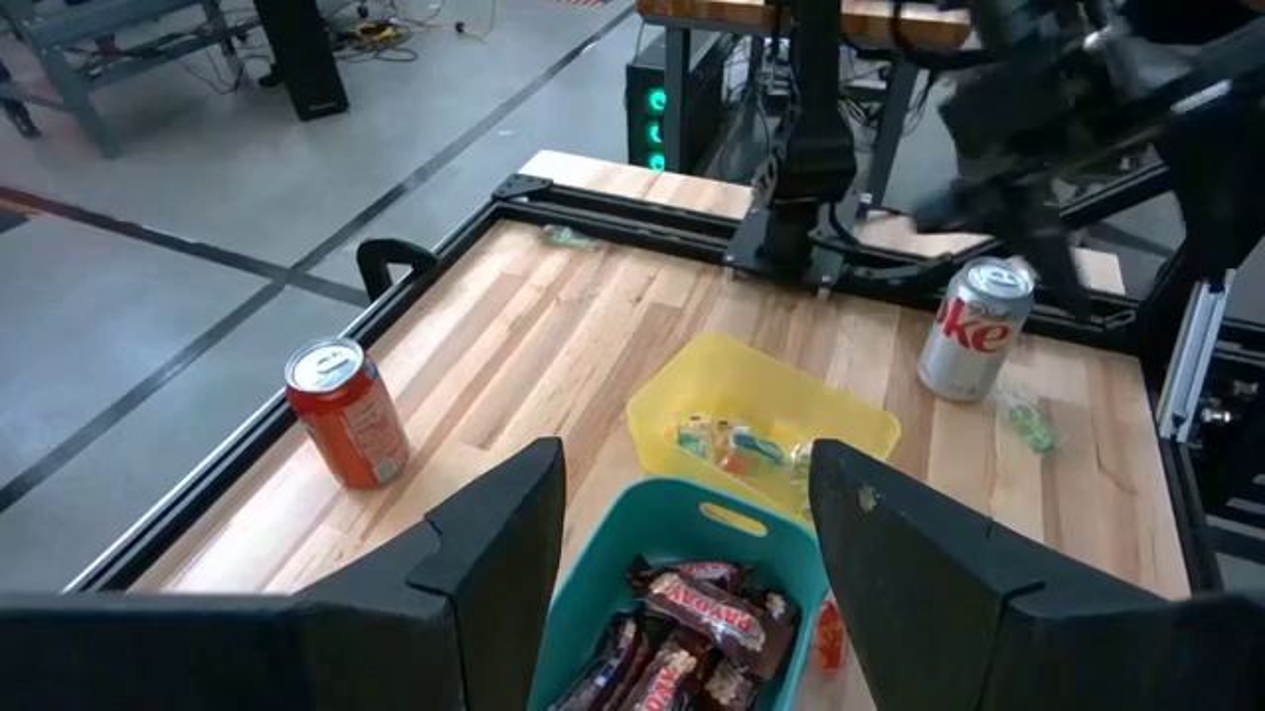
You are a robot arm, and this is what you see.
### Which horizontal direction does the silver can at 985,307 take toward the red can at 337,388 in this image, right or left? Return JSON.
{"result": "left"}

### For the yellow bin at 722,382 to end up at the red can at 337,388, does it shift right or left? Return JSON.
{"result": "left"}

